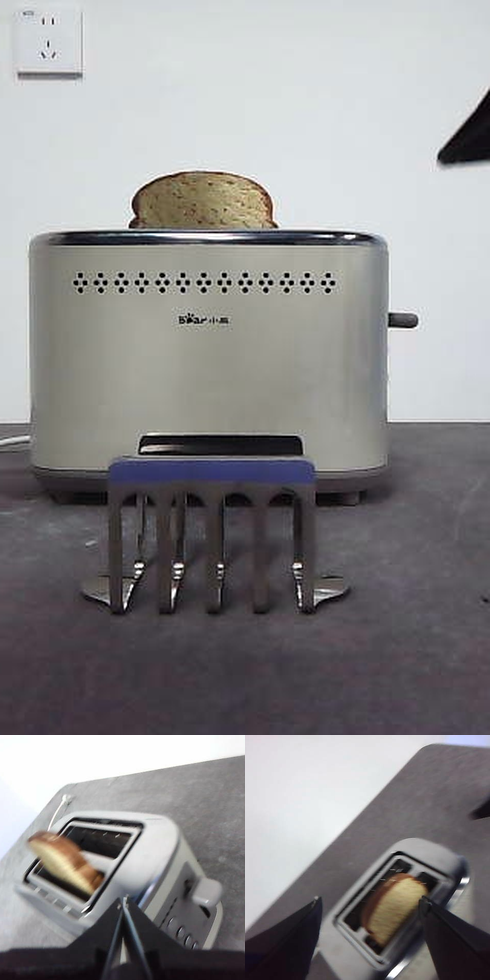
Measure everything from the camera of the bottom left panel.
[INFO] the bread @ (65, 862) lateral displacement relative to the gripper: left: 60 mm
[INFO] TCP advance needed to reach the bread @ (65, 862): 116 mm
